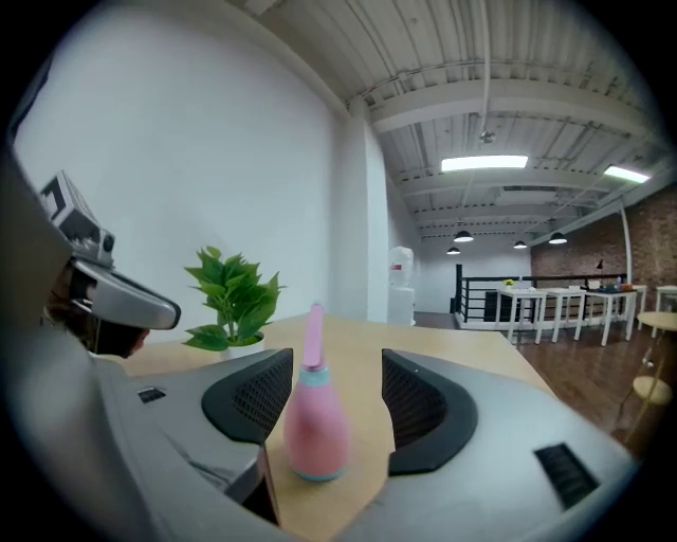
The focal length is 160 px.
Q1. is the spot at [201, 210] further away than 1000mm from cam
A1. no

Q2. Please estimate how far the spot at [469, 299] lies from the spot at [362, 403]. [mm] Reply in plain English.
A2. 3193mm

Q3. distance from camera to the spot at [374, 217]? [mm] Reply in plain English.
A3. 1289mm from the camera.

